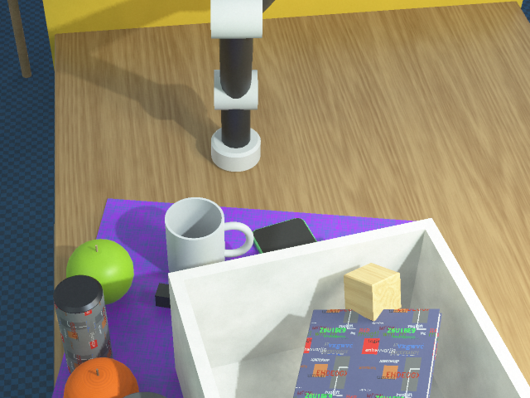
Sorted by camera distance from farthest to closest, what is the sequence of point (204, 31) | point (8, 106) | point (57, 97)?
point (8, 106) > point (204, 31) > point (57, 97)

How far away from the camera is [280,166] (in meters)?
1.387

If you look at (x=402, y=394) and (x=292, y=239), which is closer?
(x=402, y=394)

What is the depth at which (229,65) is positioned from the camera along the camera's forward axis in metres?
1.199

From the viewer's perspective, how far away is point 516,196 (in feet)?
4.441

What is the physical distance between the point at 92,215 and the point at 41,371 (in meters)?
0.994

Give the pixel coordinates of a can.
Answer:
[82,320]

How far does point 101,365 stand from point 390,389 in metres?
0.313

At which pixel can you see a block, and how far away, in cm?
[162,296], 118.4 cm

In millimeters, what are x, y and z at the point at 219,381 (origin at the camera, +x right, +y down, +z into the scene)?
(-52, 210, 1120)

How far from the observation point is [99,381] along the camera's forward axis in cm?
103.1

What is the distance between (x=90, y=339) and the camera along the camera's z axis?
3.484ft

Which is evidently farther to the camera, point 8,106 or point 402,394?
point 8,106

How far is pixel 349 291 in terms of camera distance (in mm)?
1035

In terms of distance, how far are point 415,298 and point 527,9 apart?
2.361 metres

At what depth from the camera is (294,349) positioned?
45.41 inches

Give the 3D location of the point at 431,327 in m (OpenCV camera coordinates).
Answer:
(0.169, 0.131, 0.988)

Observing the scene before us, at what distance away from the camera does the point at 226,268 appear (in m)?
1.021

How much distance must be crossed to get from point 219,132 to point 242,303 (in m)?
0.384
